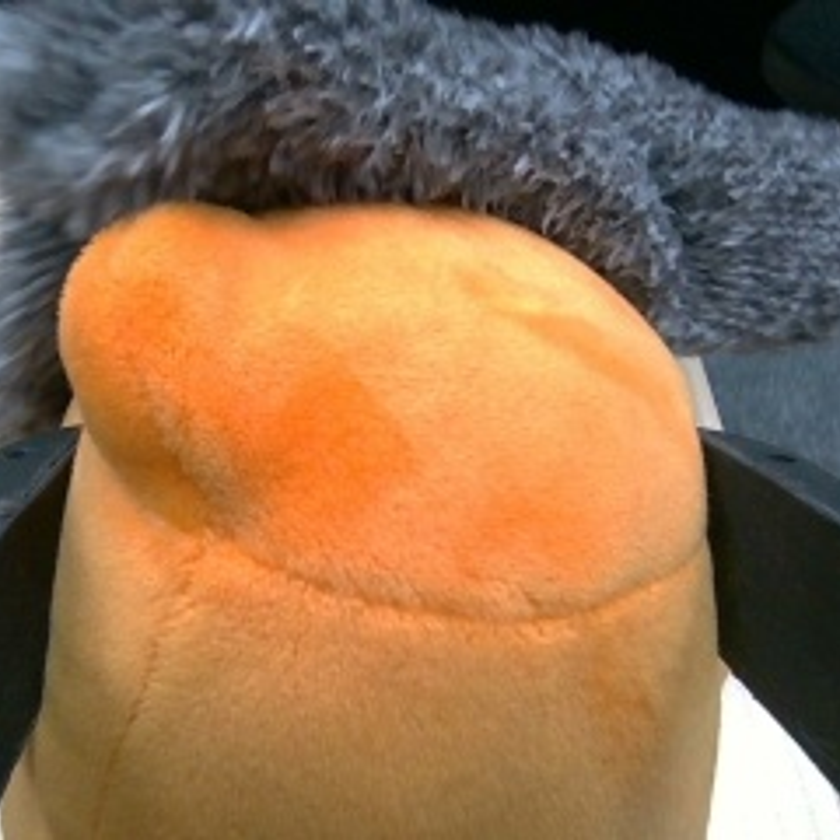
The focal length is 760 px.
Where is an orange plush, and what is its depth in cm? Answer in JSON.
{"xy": [383, 621], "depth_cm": 6.4}
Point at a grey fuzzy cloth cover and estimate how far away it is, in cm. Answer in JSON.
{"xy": [239, 103], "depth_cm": 7.3}
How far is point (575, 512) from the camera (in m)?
0.069
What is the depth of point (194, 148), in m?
0.074
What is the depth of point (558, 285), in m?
0.079
